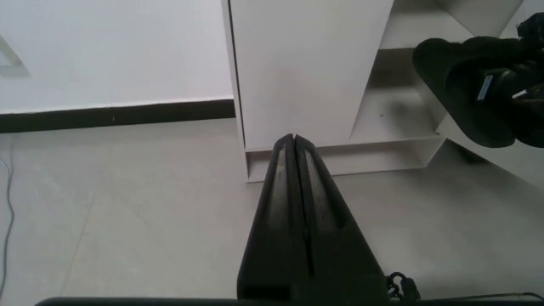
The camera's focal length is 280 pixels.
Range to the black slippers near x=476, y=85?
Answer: 39.1 centimeters
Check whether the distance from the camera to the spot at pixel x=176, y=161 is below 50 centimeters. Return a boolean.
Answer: False
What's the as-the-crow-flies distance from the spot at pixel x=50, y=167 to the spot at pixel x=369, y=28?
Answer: 91.8 centimeters
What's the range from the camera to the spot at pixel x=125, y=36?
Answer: 70.0 centimeters
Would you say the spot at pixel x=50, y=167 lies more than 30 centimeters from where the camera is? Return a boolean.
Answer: True
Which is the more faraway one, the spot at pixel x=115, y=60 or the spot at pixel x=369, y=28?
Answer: The spot at pixel x=115, y=60
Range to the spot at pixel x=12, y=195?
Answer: 75.1 centimeters
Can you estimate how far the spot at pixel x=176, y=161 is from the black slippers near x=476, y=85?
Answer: 72.9 centimeters
